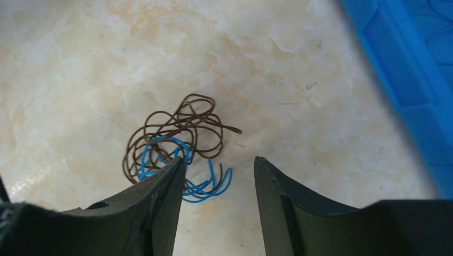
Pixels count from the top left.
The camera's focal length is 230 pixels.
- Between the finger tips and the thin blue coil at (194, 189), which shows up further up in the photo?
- the finger tips
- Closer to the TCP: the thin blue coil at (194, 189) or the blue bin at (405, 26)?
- the thin blue coil
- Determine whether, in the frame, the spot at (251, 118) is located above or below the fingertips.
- above
